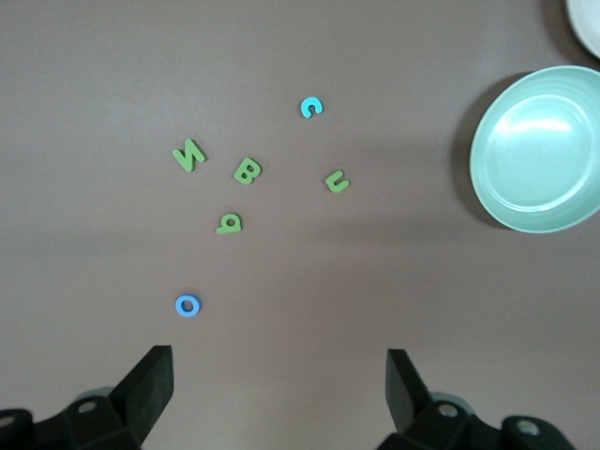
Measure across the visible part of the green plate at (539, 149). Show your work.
Actual size ≈ 19.3 cm
Edge pixels: (534, 72), (534, 232)
Size in pixels = 232 - 72 = 160 px
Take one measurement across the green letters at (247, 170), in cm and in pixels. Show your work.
Actual size ≈ 3.2 cm
Edge pixels: (238, 180), (256, 162)
Size in pixels = sqrt((256 - 238)^2 + (180 - 162)^2) = 25 px
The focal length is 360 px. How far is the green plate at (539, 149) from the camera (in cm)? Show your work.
Distance = focal length * actual size / size in pixels = 360 * 19.3 / 160 = 43.4 cm
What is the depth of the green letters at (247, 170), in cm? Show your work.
Distance = focal length * actual size / size in pixels = 360 * 3.2 / 25 = 46.1 cm
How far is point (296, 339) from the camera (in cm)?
52.3
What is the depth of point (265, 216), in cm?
47.7
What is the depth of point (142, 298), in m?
0.503
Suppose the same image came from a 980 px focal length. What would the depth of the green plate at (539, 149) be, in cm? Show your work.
Distance = focal length * actual size / size in pixels = 980 * 19.3 / 160 = 118.2 cm
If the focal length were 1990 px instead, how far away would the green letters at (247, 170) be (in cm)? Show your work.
Distance = focal length * actual size / size in pixels = 1990 * 3.2 / 25 = 254.7 cm
